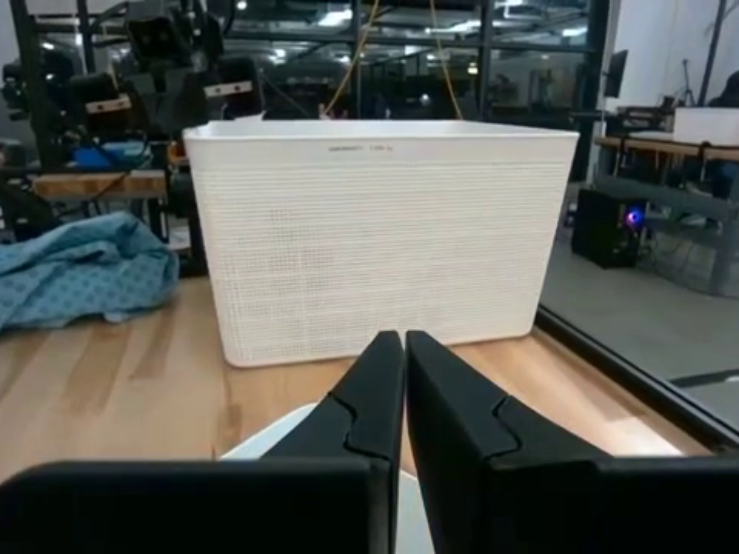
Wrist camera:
Q: Give the 3D distance separating the spot at column 667, row 253 and the spot at column 231, row 290. Measure in meters.
A: 4.03 m.
Q: From this vantage point, how far off is the spot at column 667, row 253 in meters?
A: 3.72 m.
Q: Need to know if the spot at column 231, row 290 is further from the camera than the spot at column 467, row 111.
A: No.
Q: Is the spot at column 65, row 253 less than 1.1 m from the camera?
A: Yes.
Q: Okay, the spot at column 139, row 202 versus the spot at column 664, row 223: which one's closer to the camera?
A: The spot at column 139, row 202.
